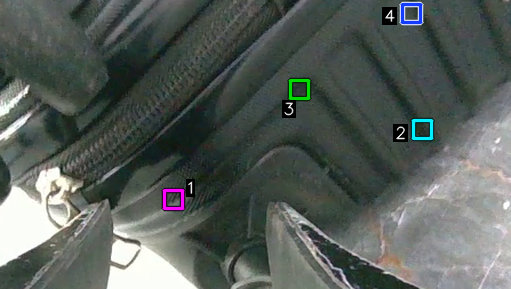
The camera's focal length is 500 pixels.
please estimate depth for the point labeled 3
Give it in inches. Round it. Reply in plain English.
From the lens, the point labeled 3 is about 6 inches away.
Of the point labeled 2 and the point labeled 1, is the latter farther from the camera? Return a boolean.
false
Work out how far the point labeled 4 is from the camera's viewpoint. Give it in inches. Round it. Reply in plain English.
From where the picture was taken, the point labeled 4 is about 6 inches away.
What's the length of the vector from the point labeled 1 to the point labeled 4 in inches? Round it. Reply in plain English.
The point labeled 4 lies at a distance from the point labeled 1 of about 4 inches.
